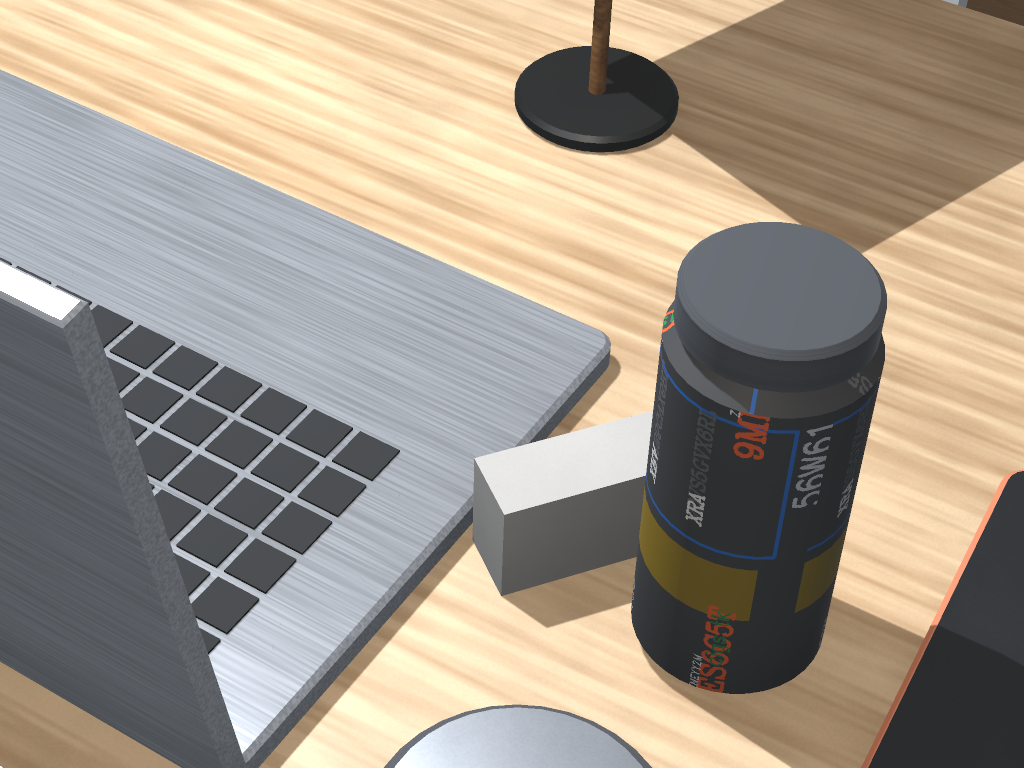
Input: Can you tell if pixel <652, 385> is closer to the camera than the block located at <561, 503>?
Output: no
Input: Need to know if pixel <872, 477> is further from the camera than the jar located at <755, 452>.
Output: yes
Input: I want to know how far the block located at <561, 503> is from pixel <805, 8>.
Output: 0.36 meters
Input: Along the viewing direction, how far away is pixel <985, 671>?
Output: 0.58 meters
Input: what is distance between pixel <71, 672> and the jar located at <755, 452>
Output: 0.21 meters
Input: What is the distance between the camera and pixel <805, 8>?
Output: 0.86 meters
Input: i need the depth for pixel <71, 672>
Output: 0.55 meters
